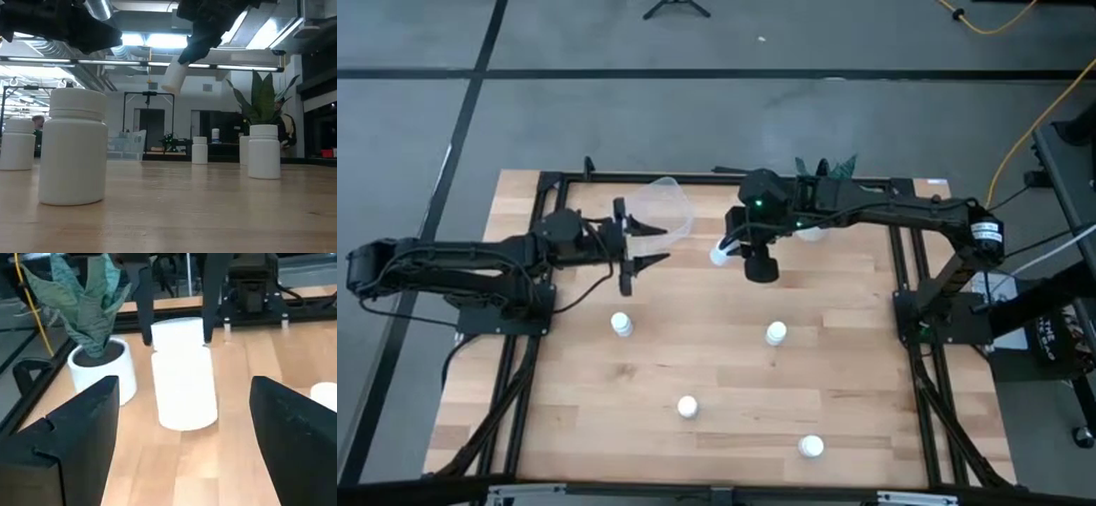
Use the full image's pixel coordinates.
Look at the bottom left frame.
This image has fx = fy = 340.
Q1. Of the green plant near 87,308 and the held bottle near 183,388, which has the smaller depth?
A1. held bottle

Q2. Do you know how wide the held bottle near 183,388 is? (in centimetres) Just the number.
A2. 4

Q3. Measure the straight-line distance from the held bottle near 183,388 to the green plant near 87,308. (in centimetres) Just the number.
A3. 24

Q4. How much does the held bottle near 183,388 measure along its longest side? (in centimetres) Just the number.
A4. 7

